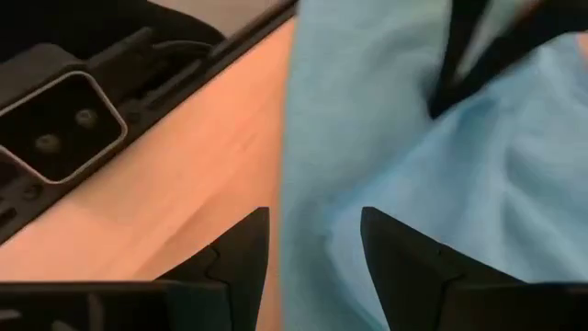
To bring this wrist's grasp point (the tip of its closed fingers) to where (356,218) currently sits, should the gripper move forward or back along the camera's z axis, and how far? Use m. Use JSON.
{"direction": "forward", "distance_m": 0.038}

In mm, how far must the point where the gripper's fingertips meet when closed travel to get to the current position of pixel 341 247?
38

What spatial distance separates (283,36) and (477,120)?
0.468 feet

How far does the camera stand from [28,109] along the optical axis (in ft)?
0.37

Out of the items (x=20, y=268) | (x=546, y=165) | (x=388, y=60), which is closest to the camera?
(x=20, y=268)

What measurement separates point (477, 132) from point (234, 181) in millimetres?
143

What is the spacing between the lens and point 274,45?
212 millimetres

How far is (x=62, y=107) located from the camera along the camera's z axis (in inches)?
4.81

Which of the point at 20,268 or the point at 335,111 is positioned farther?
the point at 335,111

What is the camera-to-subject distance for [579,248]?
14.5 cm

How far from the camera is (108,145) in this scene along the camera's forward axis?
148 mm

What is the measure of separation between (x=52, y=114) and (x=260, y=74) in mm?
116

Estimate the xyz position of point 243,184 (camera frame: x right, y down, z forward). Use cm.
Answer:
(-2.5, 0.9, 15.6)

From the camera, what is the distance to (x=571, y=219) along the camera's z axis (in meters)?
0.15

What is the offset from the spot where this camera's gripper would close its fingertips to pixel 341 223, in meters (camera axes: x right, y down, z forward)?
(0.014, 0.009, 0.036)

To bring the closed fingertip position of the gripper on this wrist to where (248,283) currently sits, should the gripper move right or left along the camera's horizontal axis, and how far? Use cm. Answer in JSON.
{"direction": "left", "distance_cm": 2.1}

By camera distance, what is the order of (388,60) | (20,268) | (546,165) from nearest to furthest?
(20,268), (546,165), (388,60)

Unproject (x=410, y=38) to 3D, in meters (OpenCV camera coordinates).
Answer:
(0.085, -0.093, 0.211)

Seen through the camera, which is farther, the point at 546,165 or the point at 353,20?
the point at 353,20

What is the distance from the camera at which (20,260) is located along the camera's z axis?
131mm

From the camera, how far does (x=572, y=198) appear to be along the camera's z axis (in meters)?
0.16

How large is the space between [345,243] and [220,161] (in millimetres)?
78

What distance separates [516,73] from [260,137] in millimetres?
178

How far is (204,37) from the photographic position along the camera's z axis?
0.21 meters

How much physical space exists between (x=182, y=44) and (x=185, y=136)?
0.188ft

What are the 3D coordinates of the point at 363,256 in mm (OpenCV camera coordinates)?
(33, 41, 138)
